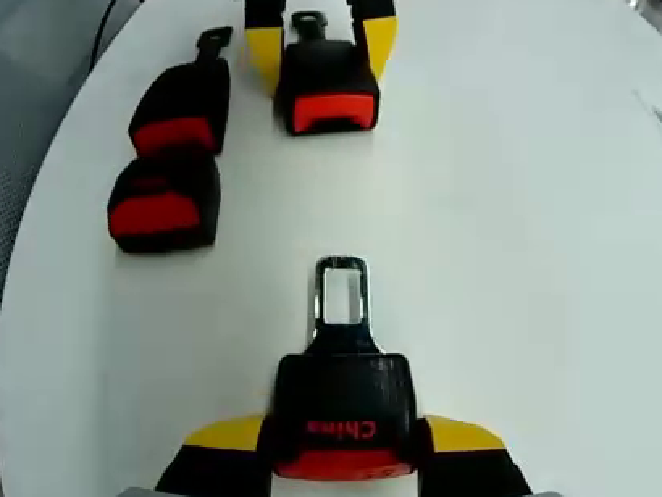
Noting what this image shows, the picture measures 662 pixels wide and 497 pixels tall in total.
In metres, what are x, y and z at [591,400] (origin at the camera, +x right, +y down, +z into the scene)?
(0.136, 0.079, 0.127)

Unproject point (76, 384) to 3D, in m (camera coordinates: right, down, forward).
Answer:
(-0.127, 0.067, 0.126)

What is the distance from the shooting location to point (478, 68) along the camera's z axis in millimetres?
231

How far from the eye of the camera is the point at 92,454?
0.367ft

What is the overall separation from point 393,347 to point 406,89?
0.552ft

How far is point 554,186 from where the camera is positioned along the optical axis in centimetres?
18.2

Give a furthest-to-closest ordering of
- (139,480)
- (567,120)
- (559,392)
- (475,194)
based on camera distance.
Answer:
(567,120) > (475,194) > (559,392) > (139,480)

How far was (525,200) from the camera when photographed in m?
0.175

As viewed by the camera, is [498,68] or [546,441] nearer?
[546,441]

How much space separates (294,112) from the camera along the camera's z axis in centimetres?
17.2

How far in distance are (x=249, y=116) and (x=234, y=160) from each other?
0.036 m

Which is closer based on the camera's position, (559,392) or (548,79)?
(559,392)

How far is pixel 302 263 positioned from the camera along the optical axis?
0.156 m

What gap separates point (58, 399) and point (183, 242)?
11.0 cm

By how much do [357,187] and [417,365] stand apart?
3.63 inches

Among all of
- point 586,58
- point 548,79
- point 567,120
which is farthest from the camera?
point 586,58

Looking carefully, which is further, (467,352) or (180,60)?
(180,60)

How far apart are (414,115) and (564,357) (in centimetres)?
16.6

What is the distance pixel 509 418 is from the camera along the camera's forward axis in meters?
0.126

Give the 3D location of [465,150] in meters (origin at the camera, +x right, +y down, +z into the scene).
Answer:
(0.081, -0.059, 0.189)

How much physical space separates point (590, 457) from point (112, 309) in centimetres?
25.7

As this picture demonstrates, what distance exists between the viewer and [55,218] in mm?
165

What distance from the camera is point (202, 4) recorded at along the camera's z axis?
281 mm
